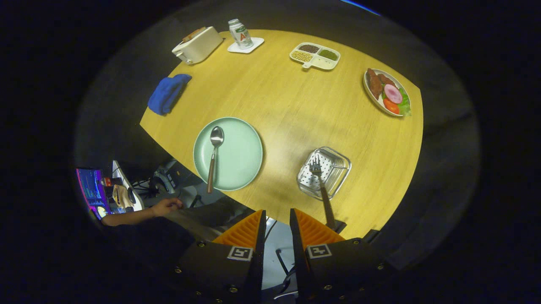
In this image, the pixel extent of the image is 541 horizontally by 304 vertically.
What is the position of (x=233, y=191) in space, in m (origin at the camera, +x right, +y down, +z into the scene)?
(-0.108, 0.104, 0.353)

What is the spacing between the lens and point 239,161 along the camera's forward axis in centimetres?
34.8

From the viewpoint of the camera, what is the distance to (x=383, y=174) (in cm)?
30.5

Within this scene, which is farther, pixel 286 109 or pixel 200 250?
pixel 286 109

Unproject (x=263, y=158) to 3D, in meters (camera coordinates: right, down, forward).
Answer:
(-0.025, 0.004, 0.346)

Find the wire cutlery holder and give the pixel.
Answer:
(337, 162)

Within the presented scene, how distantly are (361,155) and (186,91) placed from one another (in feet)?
2.101

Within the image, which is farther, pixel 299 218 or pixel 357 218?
pixel 357 218

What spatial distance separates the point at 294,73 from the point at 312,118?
0.591ft

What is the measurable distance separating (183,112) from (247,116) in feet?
0.837

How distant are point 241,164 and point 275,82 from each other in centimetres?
29.0

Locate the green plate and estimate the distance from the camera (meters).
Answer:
(241, 156), 0.348 meters

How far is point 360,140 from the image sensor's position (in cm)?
31.8

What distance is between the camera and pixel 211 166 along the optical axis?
33.3cm

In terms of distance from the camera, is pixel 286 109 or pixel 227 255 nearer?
pixel 227 255

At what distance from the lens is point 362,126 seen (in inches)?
12.54

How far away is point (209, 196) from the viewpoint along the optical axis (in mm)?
1140

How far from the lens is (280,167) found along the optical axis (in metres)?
0.341

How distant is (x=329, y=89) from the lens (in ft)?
1.090
